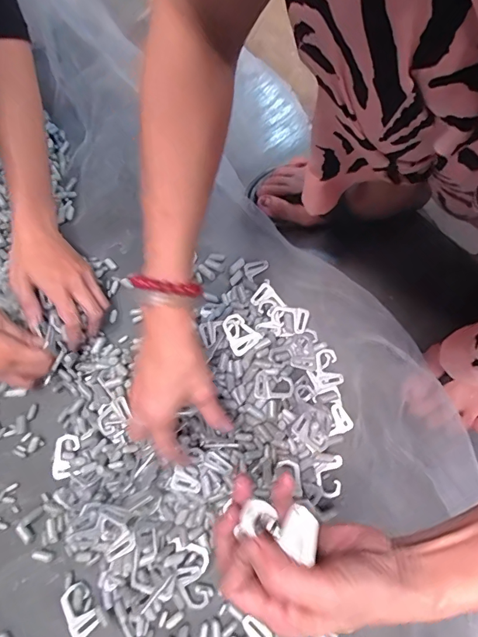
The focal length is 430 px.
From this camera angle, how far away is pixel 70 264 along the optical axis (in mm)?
454

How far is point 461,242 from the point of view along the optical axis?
0.717m

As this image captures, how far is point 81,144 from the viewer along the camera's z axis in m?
0.560

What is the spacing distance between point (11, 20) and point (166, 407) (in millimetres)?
446

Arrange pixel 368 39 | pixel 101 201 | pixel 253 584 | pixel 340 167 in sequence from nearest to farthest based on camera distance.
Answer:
pixel 368 39
pixel 253 584
pixel 340 167
pixel 101 201

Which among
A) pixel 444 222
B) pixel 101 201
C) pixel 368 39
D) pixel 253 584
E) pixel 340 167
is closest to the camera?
pixel 368 39

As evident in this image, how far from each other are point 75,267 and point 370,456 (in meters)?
0.364

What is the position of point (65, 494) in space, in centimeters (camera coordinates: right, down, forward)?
(-17.1, 17.3, 41.8)

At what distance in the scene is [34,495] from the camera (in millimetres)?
439

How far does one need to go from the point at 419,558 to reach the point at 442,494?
0.489 feet

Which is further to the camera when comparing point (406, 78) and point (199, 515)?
point (199, 515)

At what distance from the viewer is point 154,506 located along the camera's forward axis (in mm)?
413

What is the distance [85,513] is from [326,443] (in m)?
0.247

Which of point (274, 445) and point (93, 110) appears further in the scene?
point (93, 110)

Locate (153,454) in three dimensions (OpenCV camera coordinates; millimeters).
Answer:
(-86, 138, 433)

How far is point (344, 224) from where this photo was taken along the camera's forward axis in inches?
20.98

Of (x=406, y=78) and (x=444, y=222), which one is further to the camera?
(x=444, y=222)

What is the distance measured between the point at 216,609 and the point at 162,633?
0.174 feet

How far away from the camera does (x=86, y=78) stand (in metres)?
0.589

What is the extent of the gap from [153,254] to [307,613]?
0.253 metres

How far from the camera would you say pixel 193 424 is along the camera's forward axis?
43.4 cm

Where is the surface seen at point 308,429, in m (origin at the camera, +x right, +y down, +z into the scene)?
(0.072, 0.116, 0.444)

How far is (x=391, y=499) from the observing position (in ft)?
1.330
